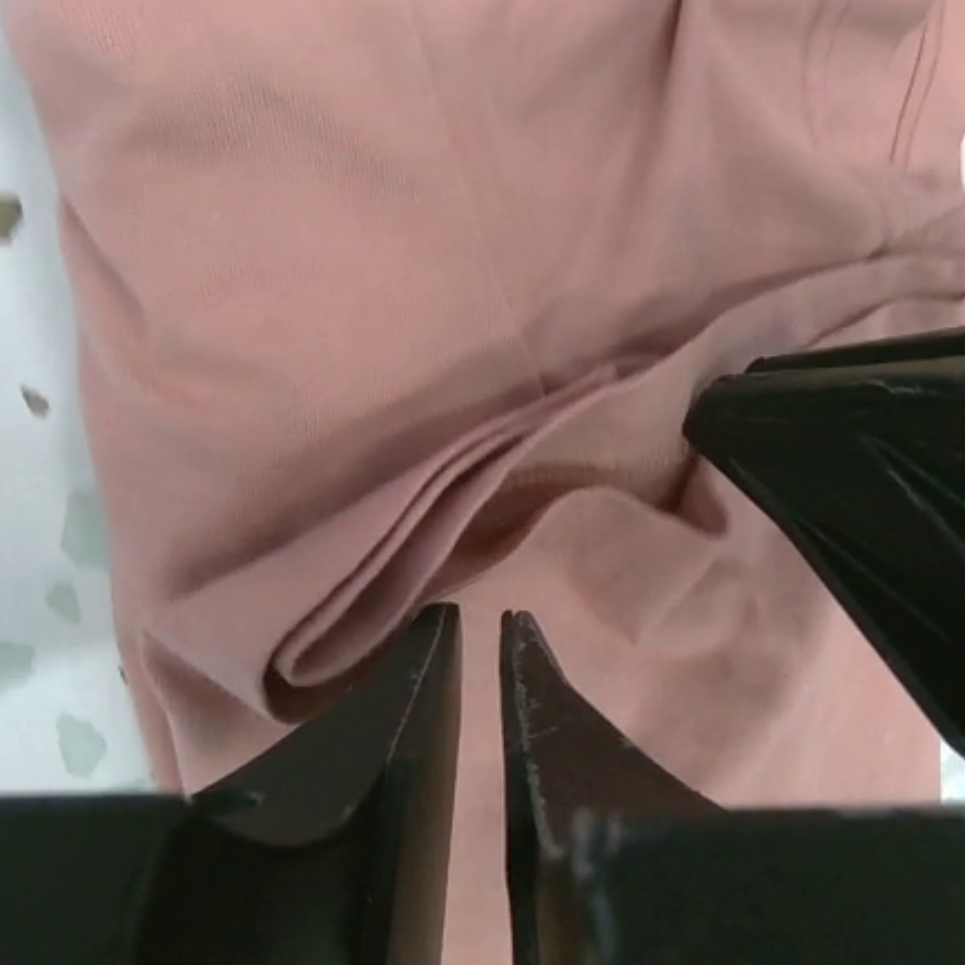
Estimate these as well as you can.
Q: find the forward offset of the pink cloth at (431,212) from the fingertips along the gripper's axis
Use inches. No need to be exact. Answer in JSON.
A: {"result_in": 2}
